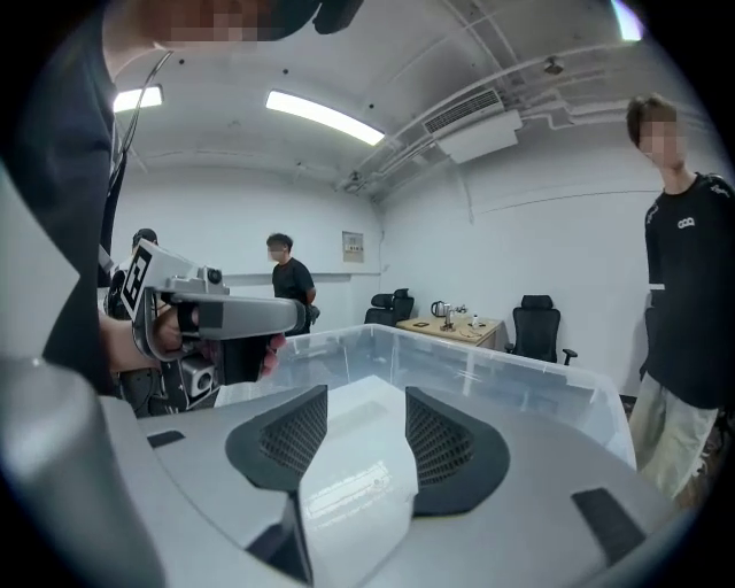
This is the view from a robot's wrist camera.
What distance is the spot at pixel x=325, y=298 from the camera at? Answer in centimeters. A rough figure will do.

276 cm or so.

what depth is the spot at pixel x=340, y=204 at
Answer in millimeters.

It's 2758 mm away.

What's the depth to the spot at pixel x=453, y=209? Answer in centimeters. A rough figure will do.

Estimated at 216 cm.

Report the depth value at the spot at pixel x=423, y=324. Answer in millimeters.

1896 mm.

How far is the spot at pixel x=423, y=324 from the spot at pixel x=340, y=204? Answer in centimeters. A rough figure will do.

It's about 233 cm.

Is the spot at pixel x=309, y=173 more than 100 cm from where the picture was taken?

Yes

